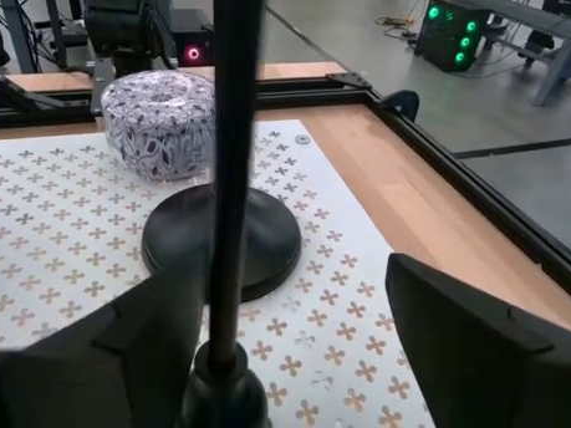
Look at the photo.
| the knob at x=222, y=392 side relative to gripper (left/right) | left |
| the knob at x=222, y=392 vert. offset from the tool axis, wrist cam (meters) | down by 0.021 |
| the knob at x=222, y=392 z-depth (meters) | 0.096 |
